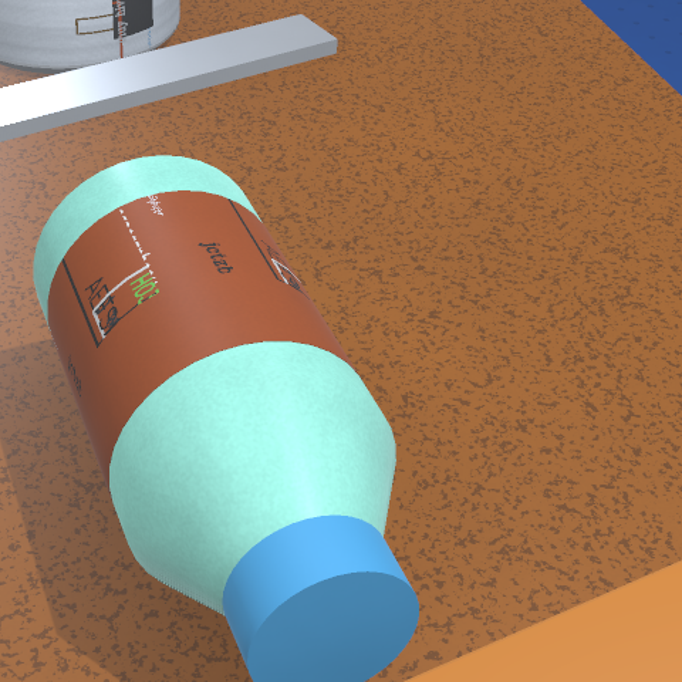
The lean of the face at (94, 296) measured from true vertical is 42 degrees.
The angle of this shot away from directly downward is 52 degrees.
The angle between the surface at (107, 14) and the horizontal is 90 degrees.
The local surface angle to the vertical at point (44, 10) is 0 degrees.
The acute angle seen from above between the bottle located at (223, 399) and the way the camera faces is 24 degrees.
